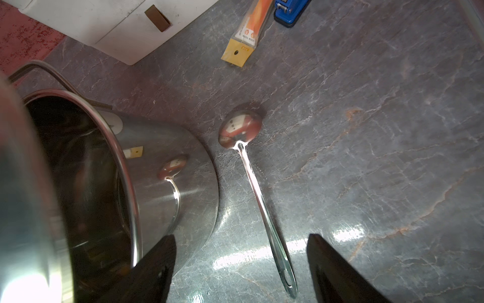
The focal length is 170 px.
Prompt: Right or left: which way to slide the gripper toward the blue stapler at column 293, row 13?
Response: Right

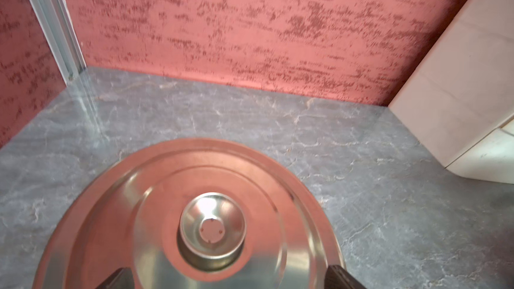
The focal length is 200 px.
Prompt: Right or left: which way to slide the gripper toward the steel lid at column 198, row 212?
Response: Left

